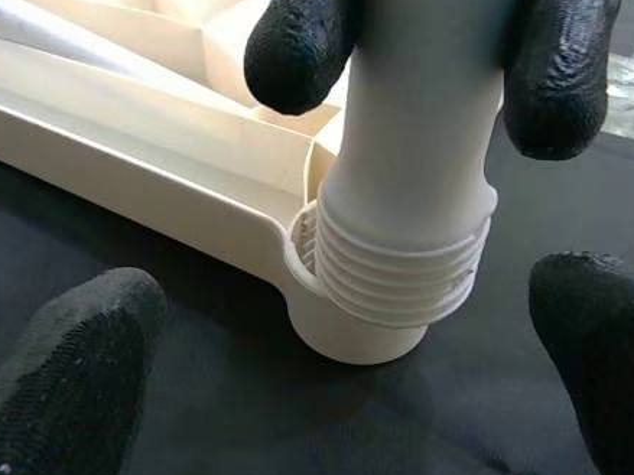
Operator: distance from point x=178, y=381 to the corner socket at x=350, y=335? In centimetres, please.
Robot: 6.2 centimetres
Operator: Estimate the distance between the camera and the corner socket at x=350, y=335. In centimetres, please.
Robot: 19.7 centimetres
Operator: Does the camera see point x=163, y=237 from a shorter distance than point x=322, y=327? Write 1 for yes and 0 for no.
Robot: 0
Operator: Where along the depth axis is point x=351, y=436, counting from the camera? In centimetres, please.
Robot: 19.0 centimetres
Operator: From this vantage point, how far off is point x=584, y=374? In centimetres, please.
Robot: 8.6 centimetres
Operator: camera to point x=178, y=381 distance pls
In centimetres, please.
Robot: 20.5 centimetres
